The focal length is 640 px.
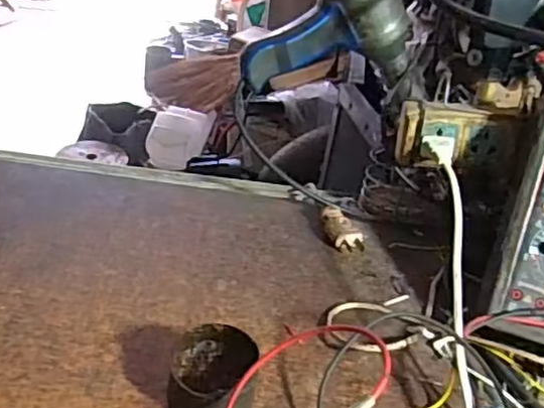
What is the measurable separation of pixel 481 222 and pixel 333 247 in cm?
13.7

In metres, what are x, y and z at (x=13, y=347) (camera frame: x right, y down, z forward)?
(-0.182, 0.101, 0.445)

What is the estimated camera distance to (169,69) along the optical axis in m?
2.481

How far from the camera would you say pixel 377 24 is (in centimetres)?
56.1

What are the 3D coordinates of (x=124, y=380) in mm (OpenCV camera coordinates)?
(-102, 121, 436)

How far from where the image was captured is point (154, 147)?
2.103 m

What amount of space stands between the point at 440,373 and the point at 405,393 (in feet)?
0.126

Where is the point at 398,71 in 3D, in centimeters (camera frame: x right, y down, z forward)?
(11.9, -12.6, 61.2)

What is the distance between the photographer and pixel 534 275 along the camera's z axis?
1.708 ft

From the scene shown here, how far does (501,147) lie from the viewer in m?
0.582

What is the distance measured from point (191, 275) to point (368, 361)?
0.527ft

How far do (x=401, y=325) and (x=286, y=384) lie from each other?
12.5 centimetres

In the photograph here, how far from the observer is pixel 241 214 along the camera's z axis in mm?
632

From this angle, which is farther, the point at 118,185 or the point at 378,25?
the point at 118,185

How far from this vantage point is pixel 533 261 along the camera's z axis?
1.712ft

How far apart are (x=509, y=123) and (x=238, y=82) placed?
1581mm

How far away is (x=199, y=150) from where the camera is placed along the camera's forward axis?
7.082 ft

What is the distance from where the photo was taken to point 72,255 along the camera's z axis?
1.771 ft

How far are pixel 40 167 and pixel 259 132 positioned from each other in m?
1.469
